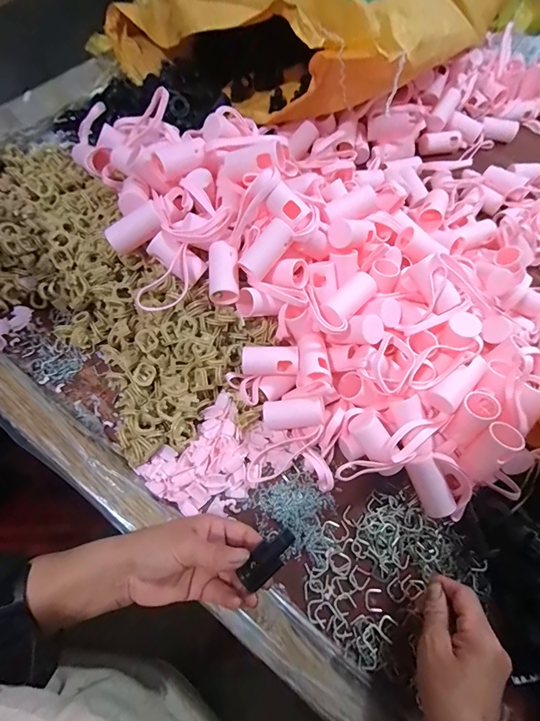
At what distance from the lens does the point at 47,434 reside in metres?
0.378

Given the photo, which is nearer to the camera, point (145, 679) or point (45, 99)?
point (145, 679)

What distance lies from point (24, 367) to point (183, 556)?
0.961 feet

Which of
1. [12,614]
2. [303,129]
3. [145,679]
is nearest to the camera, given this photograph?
[12,614]

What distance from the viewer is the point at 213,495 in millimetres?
374

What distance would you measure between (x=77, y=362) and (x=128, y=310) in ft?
0.288

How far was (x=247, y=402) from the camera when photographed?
0.399 meters

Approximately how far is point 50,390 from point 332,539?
35.3 centimetres

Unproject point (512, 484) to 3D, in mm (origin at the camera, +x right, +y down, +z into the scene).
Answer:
(242, 123, 356)

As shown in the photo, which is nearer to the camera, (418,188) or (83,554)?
(83,554)

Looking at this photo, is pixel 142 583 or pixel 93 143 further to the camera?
pixel 93 143

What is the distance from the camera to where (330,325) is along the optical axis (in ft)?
1.198

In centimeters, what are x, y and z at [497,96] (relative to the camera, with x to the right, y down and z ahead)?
(40.3, -46.7, 63.2)

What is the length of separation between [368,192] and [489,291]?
18.8 centimetres

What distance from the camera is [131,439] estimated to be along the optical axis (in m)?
0.385

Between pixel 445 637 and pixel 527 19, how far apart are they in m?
1.101

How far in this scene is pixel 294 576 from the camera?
1.159 ft

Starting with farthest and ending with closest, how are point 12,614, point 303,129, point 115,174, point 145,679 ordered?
1. point 303,129
2. point 115,174
3. point 145,679
4. point 12,614

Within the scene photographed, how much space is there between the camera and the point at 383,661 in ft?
1.075

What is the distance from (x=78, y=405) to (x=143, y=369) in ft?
0.289

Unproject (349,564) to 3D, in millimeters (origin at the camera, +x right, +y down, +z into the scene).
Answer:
(80, 206, 361)

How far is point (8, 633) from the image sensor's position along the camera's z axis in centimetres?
26.7

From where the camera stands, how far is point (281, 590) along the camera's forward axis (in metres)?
0.349
